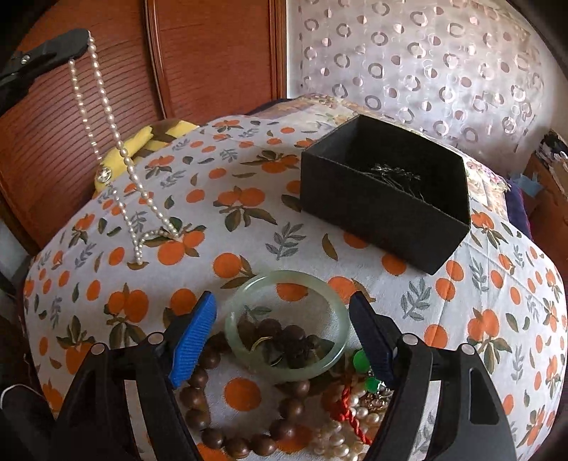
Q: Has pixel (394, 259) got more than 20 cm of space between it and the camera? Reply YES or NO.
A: NO
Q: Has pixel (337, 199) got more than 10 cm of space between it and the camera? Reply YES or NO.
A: YES
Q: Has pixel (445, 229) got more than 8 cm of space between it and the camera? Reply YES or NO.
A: YES
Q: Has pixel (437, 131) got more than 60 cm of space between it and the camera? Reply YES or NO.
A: YES
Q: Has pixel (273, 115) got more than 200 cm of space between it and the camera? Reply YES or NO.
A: NO
